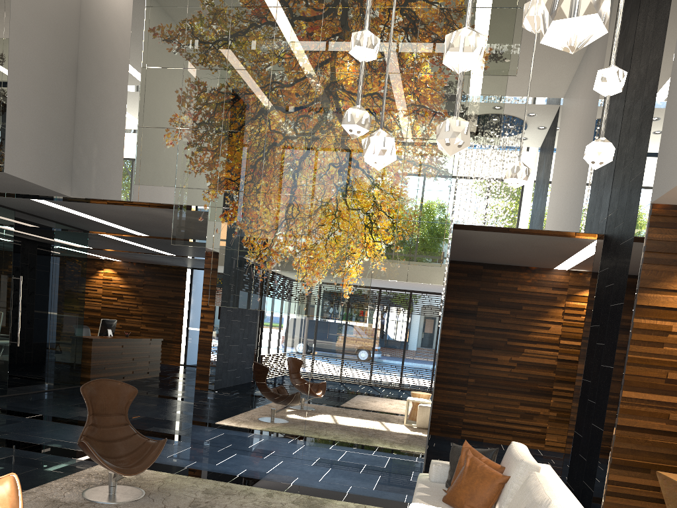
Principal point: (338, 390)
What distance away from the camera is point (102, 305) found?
54.5 feet

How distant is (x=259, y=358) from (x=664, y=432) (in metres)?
4.17

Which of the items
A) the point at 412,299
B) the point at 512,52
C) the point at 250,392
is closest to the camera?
the point at 512,52

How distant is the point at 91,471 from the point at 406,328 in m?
3.52

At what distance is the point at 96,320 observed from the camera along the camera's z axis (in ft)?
54.8

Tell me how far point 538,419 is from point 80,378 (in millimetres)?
8025

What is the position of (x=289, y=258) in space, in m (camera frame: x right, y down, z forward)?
(-0.47, -1.29, 5.55)

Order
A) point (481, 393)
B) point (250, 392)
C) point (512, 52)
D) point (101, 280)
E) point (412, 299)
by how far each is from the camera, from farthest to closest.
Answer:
point (101, 280)
point (481, 393)
point (250, 392)
point (412, 299)
point (512, 52)

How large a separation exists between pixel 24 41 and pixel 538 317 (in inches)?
292

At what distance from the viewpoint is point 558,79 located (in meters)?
5.79

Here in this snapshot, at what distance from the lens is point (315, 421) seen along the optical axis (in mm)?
6606

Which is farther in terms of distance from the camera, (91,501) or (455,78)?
(455,78)

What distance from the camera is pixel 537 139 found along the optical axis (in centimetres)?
588

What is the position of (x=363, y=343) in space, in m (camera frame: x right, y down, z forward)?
(0.29, -0.53, 6.42)

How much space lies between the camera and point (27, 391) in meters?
9.13

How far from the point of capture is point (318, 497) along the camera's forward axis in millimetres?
5238

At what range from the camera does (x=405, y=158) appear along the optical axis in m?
5.26

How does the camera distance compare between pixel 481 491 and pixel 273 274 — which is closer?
pixel 481 491

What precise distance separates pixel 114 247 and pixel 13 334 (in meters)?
4.47

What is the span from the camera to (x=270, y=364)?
21.8 feet

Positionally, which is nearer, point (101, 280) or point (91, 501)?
point (91, 501)

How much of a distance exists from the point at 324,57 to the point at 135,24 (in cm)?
279

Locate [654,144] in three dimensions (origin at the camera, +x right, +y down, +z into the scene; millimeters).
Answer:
(2544, -1981, 4585)
